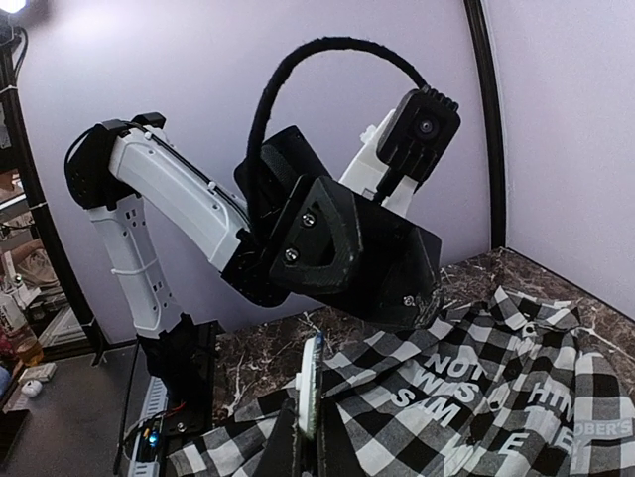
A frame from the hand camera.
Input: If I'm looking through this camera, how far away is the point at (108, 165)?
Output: ~12.9 inches
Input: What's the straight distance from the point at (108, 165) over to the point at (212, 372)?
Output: ~15.6 inches
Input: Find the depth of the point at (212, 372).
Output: ~22.0 inches
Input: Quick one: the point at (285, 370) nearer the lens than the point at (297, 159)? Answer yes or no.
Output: No
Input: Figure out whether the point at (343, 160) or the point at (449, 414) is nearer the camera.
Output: The point at (449, 414)
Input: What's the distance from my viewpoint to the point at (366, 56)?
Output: ~23.9 inches
